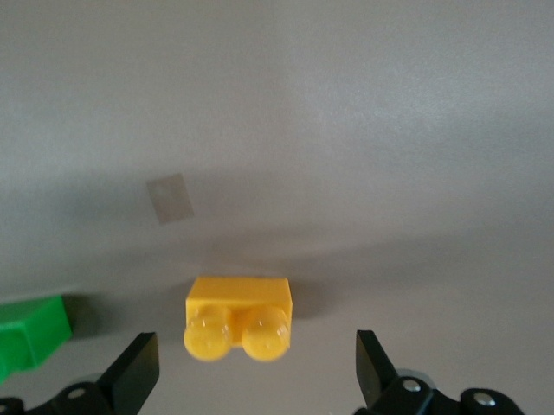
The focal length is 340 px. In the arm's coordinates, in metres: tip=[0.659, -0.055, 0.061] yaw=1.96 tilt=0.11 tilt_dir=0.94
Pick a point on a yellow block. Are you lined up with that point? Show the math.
Yellow block: pixel (237, 316)
Spot straight below the gripper: (258, 302)
Gap right in the picture ≈ -0.013 m
Gap up in the picture ≈ -0.008 m
Picture right, in the arm's axes = (cos(yaw), sin(yaw)) = (cos(1.96), sin(1.96)) = (-0.379, 0.925)
Picture up, in the arm's axes = (-sin(yaw), cos(yaw)) = (-0.925, -0.379)
Move = gap right × picture right + gap up × picture up = -0.013 × (-0.379, 0.925) + (-0.008) × (-0.925, -0.379) = (0.012, -0.009) m
Goal = tip + move = (0.659, -0.055) + (0.012, -0.009) = (0.671, -0.064) m
Distance to move = √(0.012² + (-0.009)²) = 0.015 m
Lined up (within 0.02 m)? 0.015 < 0.02, so yes
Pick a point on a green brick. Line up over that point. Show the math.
Green brick: pixel (31, 333)
Spot straight below the gripper: (258, 302)
Gap right in the picture ≈ -0.134 m
Gap up in the picture ≈ -0.013 m
Picture right, in the arm's axes = (cos(yaw), sin(yaw)) = (cos(1.96), sin(1.96)) = (-0.379, 0.925)
Picture up, in the arm's axes = (-sin(yaw), cos(yaw)) = (-0.925, -0.379)
Move = gap right × picture right + gap up × picture up = -0.134 × (-0.379, 0.925) + (-0.013) × (-0.925, -0.379) = (0.063, -0.119) m
Goal = tip + move = (0.659, -0.055) + (0.063, -0.119) = (0.722, -0.174) m
Distance to move = √(0.063² + (-0.119)²) = 0.135 m
Lined up before the move (within 0.02 m)? 0.135 ≥ 0.02, so no
